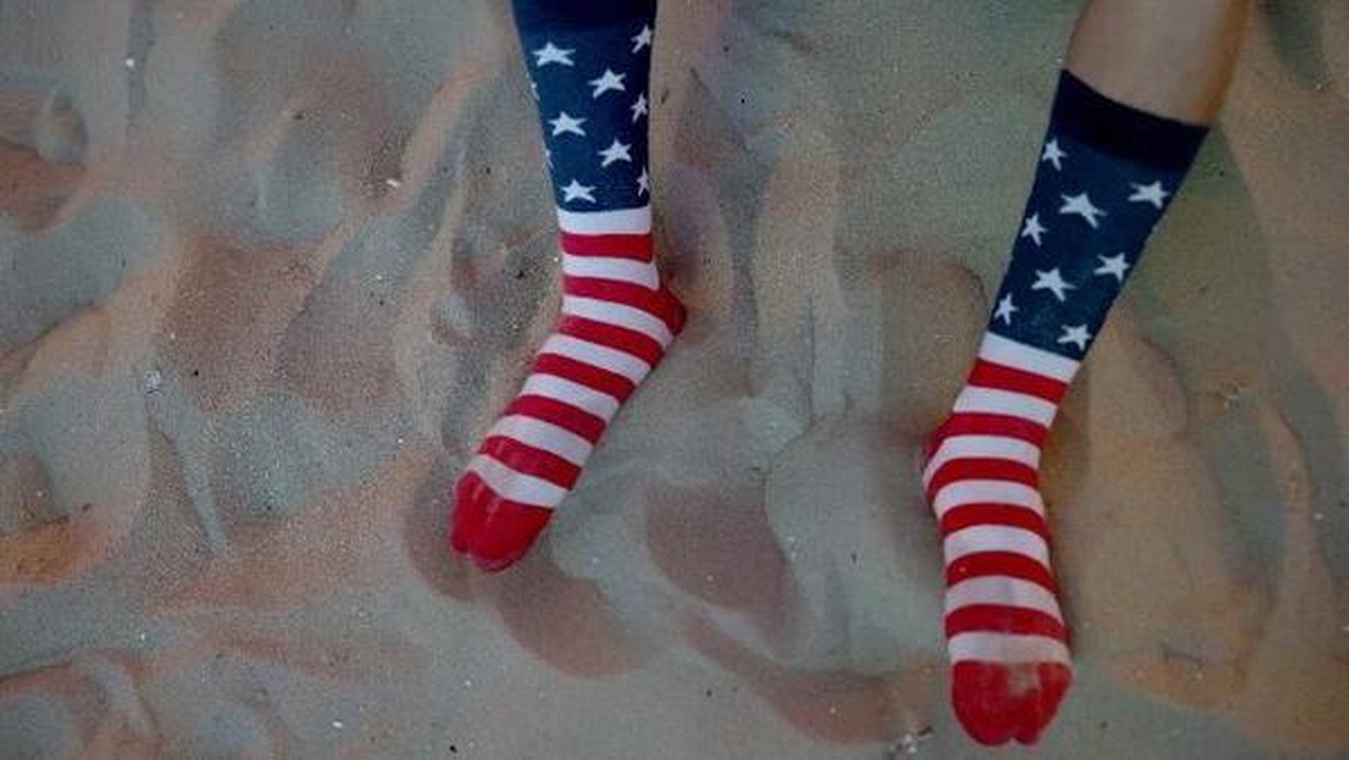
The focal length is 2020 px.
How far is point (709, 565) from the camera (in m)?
1.463
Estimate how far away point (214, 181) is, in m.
1.645
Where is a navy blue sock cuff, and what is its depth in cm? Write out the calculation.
Pixel: (1123, 127)
Edge pixels: (1055, 102), (1197, 151)
Apparent size = sqrt((1197 - 1055)**2 + (151 - 102)**2) = 150 px
Real size ~ 9.6 cm
Depth = focal length * real size / apparent size = 2020 * 9.6 / 150 = 129.3 cm
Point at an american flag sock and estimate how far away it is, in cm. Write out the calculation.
Pixel: (1026, 392)
Edge pixels: (967, 729), (1107, 100)
Apparent size = sqrt((1107 - 967)**2 + (729 - 100)**2) = 644 px
Real size ~ 43.5 cm
Depth = focal length * real size / apparent size = 2020 * 43.5 / 644 = 136.4 cm
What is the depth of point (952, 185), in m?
1.530
